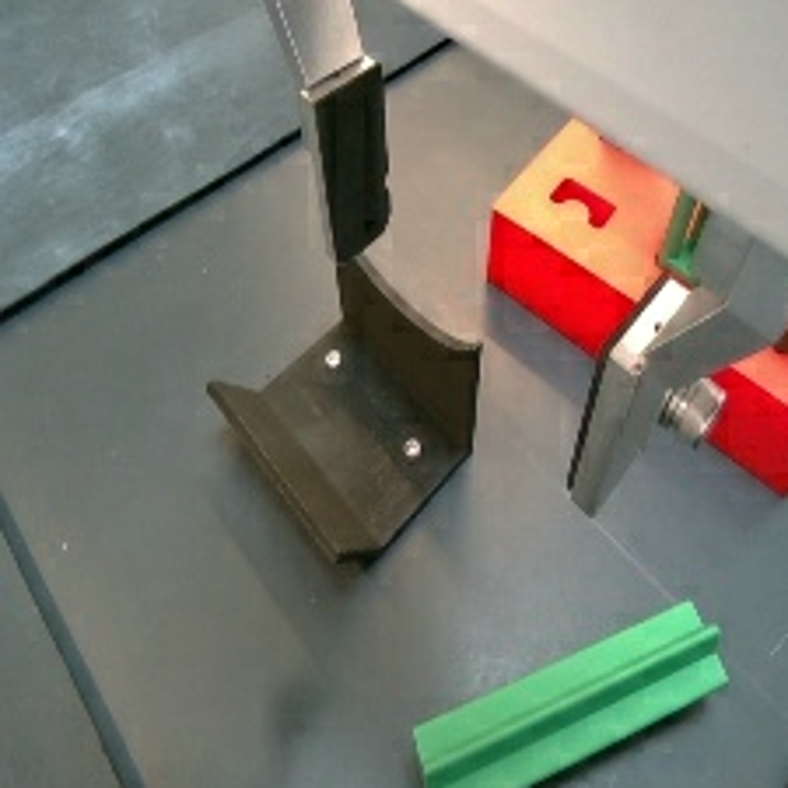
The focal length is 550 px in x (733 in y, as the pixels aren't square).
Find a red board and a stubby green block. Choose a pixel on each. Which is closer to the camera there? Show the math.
Red board: at (576, 236), depth ≈ 36.1 cm
Stubby green block: at (513, 740), depth ≈ 24.4 cm
Compare the depths: 24.4 < 36.1
Answer: stubby green block
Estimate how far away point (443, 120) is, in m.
0.51
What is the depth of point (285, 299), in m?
0.40
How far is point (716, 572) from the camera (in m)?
0.31
